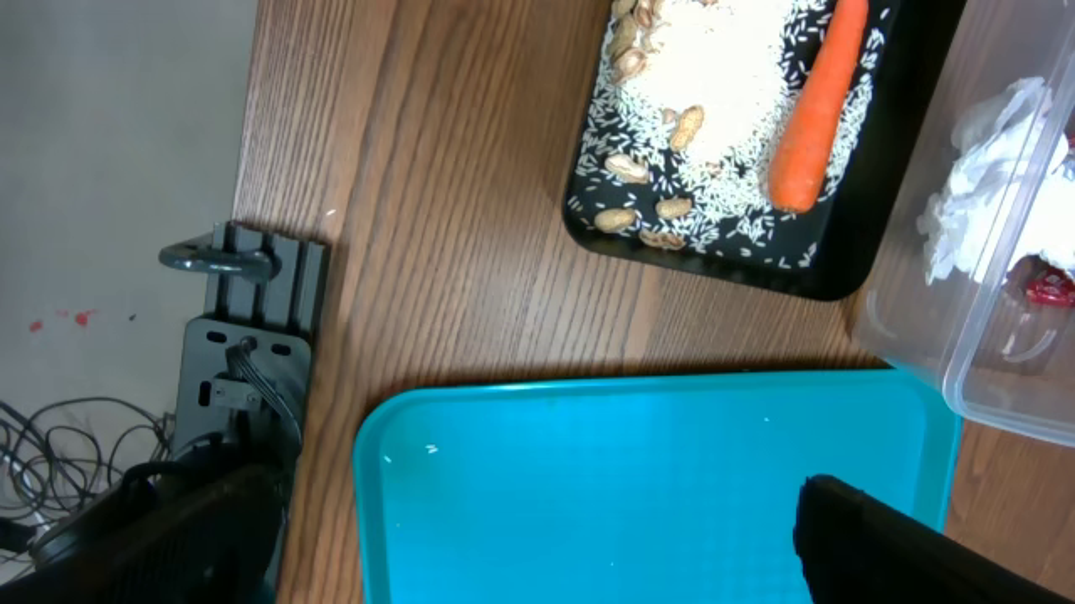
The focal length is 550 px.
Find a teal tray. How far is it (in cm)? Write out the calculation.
Position in the image: (588, 492)
Edge pixels: (357, 498), (950, 483)
Apparent span = sqrt((950 - 357)^2 + (498 - 483)^2) = 593 px
Physical span ≈ 41.6 cm
Distance = focal length * physical span / apparent span = 550 * 41.6 / 593 = 38.6 cm
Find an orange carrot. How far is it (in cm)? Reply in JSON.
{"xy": [800, 161], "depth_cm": 31.0}
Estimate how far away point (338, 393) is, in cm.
34.5
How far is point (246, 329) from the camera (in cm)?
30.4
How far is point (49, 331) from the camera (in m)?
1.100
